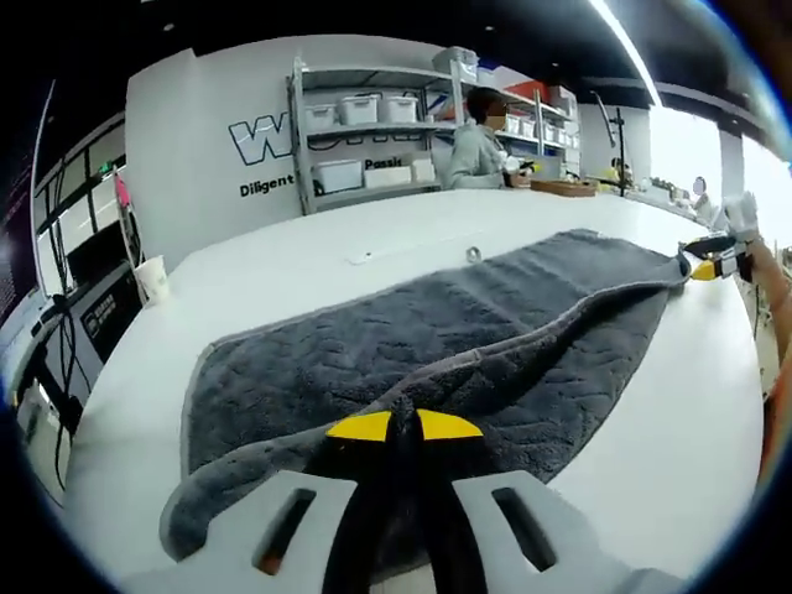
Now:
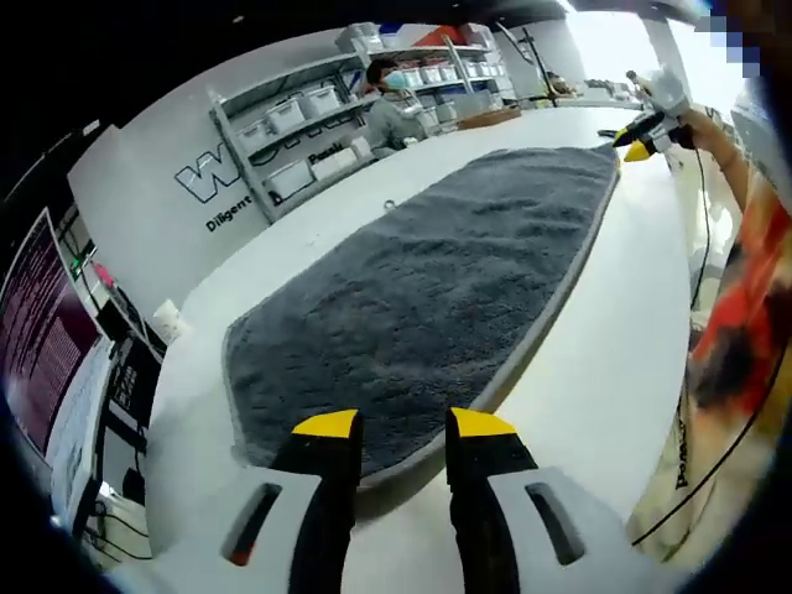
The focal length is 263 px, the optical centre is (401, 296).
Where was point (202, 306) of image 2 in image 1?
[197, 277]
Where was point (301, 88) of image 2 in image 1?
[382, 90]
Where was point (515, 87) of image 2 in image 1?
[581, 163]
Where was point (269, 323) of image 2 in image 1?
[271, 378]
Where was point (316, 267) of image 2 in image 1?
[364, 309]
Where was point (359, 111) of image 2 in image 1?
[430, 135]
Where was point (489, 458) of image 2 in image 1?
on the gripper
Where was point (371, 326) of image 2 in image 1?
hidden
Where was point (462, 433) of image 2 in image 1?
on the gripper
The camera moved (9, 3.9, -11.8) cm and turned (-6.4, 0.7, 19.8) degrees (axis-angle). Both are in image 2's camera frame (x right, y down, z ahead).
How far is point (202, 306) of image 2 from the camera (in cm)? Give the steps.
Match in image 1: (197, 277)
Lens distortion: too large to triangulate
Depth ~ 56.3 cm
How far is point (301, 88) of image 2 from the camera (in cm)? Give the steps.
Match in image 1: (382, 90)
Lens distortion: too large to triangulate
Depth ~ 205.2 cm
